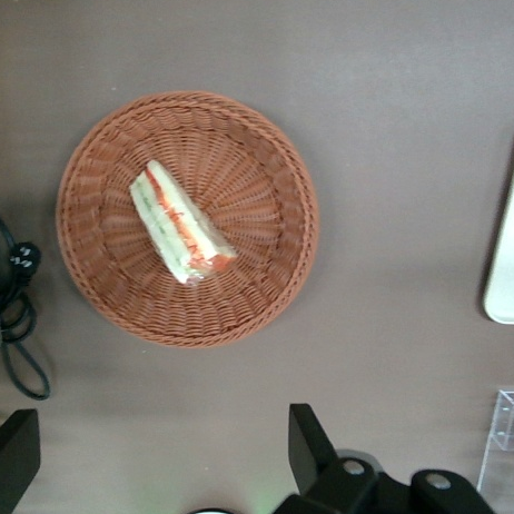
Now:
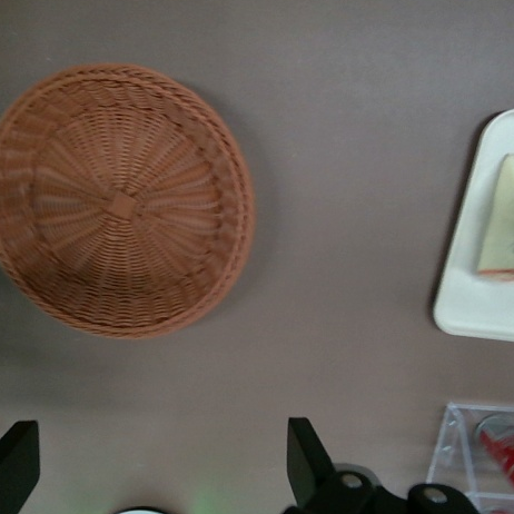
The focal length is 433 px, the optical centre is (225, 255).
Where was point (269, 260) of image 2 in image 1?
[327, 265]
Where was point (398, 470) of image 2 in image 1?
[454, 456]
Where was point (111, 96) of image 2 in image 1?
[178, 120]
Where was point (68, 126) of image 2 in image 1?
[135, 150]
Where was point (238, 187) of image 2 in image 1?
[304, 198]
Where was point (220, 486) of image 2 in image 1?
[284, 484]
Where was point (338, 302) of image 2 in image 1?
[393, 300]
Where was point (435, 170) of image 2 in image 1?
[481, 171]
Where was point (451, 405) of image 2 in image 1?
[502, 391]
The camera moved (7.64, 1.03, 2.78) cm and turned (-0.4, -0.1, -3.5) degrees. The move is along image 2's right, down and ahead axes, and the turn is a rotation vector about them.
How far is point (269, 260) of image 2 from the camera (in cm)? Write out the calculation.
In image 1: (327, 265)
Lens distortion: small
Corrected for the turn = (327, 265) rotated by (0.4, 0.1, 3.5) degrees = (327, 268)
Disparity in x = 327 - 269 = 58 px
Pixels from centre = 327 - 225 = 102 px
Depth = (focal length * move right - pixels from centre * move ahead) / disparity = (433 * 7.64 - 102 * 2.78) / 58 = (3308.12 - 283.56) / 58 = 3024.56 / 58 = 52.1 cm
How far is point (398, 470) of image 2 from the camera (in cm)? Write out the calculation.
In image 1: (454, 456)
Lens distortion: small
Corrected for the turn = (454, 456) rotated by (0.4, 0.1, 3.5) degrees = (442, 466)
Disparity in x = 442 - 398 = 44 px
Pixels from centre = 442 - 225 = 217 px
Depth = (focal length * move right - pixels from centre * move ahead) / disparity = (433 * 7.64 - 217 * 2.78) / 44 = (3308.12 - 603.26) / 44 = 2704.86 / 44 = 61.5 cm
